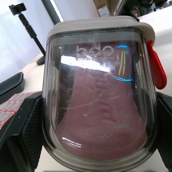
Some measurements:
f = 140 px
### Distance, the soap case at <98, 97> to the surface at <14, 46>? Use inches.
Estimated: 33.4 inches.

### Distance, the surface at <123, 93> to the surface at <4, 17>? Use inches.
Estimated: 34.5 inches.

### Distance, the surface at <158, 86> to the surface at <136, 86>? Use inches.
Estimated: 1.2 inches.

